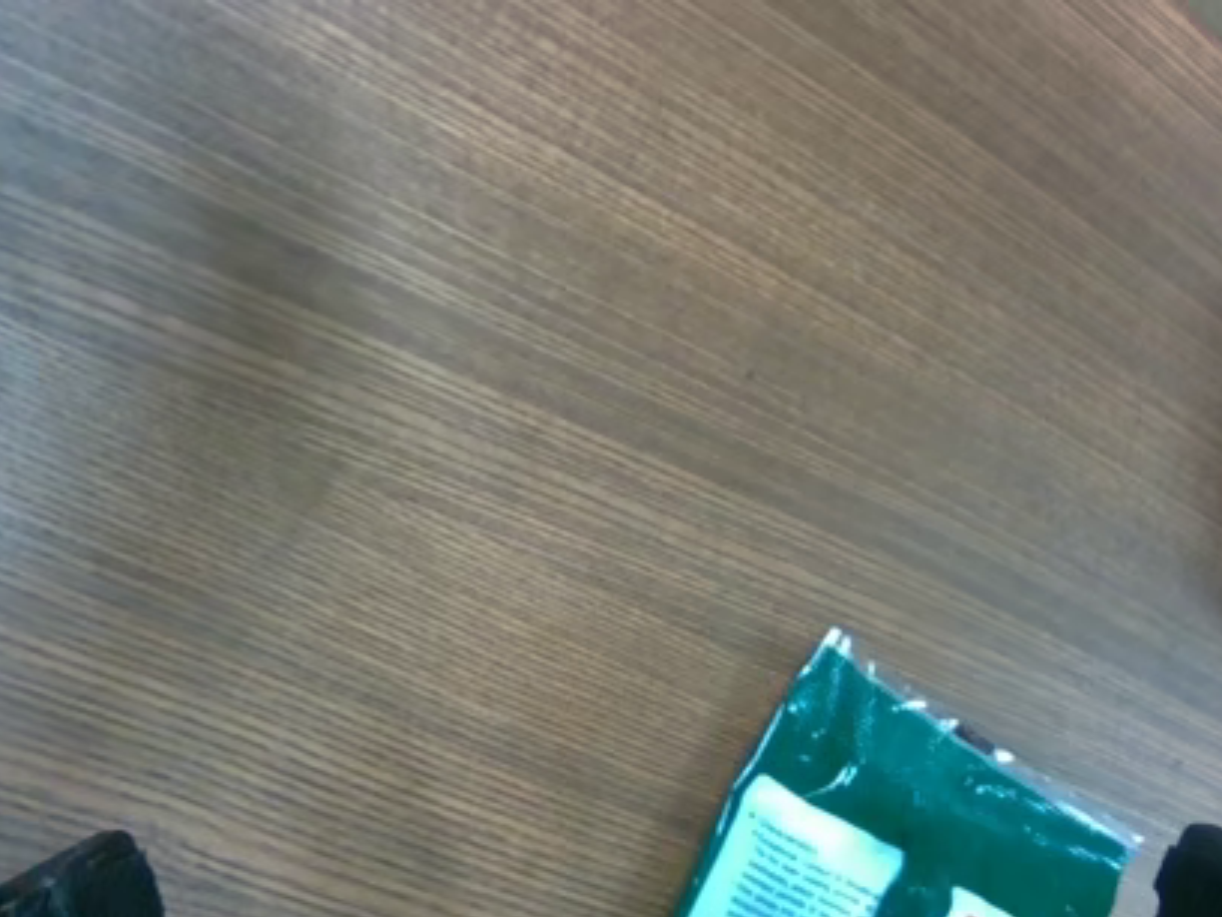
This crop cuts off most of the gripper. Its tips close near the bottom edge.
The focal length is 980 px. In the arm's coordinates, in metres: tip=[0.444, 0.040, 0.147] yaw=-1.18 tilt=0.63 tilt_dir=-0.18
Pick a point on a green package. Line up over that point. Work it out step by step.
Green package: at (891, 915)
Where the gripper would land: (425, 710)
Offset right in the image: about 0.129 m
Offset up in the image: about -0.060 m
Image right, in the arm's axes = (cos(yaw), sin(yaw)) = (cos(-1.18), sin(-1.18)) = (0.381, -0.925)
Image up, in the arm's axes = (-sin(yaw), cos(yaw)) = (0.925, 0.381)
Move = offset right * image right + offset up * image up = 0.129 * (0.381, -0.925) + (-0.060) * (0.925, 0.381) = (-0.006, -0.142) m
Target = tip + move = (0.444, 0.040) + (-0.006, -0.142) = (0.438, -0.102) m
Distance to move = sqrt((-0.006)^2 + (-0.142)^2) = 0.142 m
Lined up to begin with (within 0.02 m)? 0.142 >= 0.02, so no
